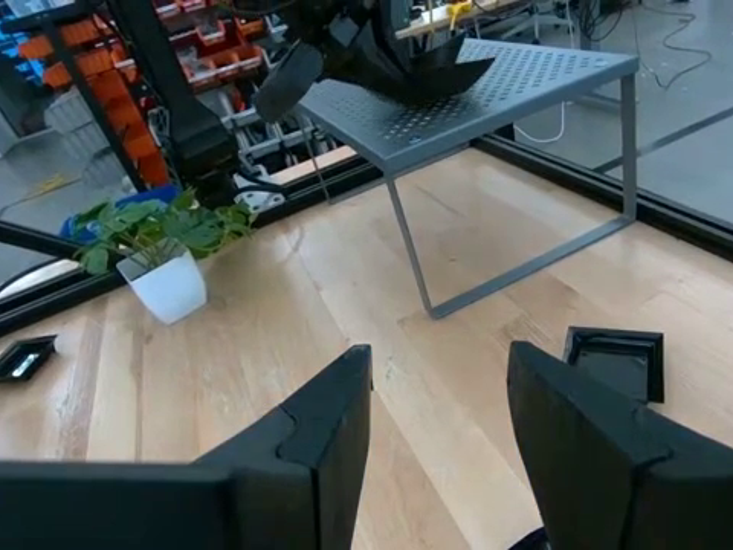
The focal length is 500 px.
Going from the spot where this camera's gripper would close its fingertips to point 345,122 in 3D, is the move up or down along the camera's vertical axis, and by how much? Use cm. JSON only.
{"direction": "up", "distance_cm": 15.7}

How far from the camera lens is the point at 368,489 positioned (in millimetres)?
315

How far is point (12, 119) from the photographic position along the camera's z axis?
14.055ft

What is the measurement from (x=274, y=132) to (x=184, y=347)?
1930 mm

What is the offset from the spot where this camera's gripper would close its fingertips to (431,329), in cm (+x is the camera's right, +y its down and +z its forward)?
(4.1, 2.7, 31.6)

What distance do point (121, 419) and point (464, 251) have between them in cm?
35.7

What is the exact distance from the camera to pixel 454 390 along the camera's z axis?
1.188 feet

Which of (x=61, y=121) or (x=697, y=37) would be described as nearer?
(x=61, y=121)

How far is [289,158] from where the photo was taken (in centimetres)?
233.1

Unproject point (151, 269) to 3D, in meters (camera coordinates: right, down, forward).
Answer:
(-0.222, -0.005, 0.522)

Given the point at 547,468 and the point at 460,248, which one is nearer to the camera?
the point at 547,468

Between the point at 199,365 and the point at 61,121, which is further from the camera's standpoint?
the point at 61,121

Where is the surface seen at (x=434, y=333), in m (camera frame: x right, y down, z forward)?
(0.058, 0.050, 0.418)

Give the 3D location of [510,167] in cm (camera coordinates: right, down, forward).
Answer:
(18.9, -14.0, 63.7)

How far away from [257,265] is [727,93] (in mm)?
3035

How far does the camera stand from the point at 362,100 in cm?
49.6

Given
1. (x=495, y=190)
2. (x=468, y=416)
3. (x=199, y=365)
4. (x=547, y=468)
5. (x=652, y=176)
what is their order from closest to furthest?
1. (x=547, y=468)
2. (x=468, y=416)
3. (x=199, y=365)
4. (x=495, y=190)
5. (x=652, y=176)

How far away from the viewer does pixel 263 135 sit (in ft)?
7.48

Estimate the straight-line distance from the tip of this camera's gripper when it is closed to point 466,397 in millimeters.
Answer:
261

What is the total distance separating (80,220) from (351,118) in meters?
0.30

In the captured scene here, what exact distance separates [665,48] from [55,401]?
4.09 meters

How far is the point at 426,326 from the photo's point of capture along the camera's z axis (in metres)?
0.43

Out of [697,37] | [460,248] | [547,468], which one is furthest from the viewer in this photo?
[697,37]

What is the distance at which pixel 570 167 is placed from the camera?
0.55 metres

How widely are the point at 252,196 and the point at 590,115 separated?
8.840 feet

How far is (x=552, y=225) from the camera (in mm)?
502

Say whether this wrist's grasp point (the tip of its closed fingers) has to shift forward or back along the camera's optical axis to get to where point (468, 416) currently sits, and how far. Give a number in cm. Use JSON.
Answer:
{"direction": "forward", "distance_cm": 23.1}
